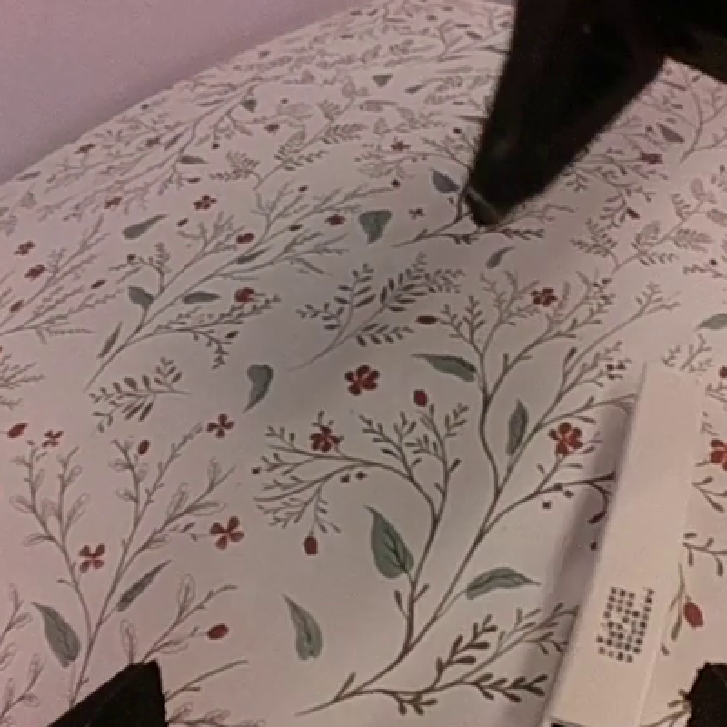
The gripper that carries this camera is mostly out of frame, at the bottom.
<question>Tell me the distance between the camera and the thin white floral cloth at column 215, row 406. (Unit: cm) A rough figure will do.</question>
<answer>28</answer>
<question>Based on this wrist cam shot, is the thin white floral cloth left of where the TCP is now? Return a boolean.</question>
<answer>true</answer>
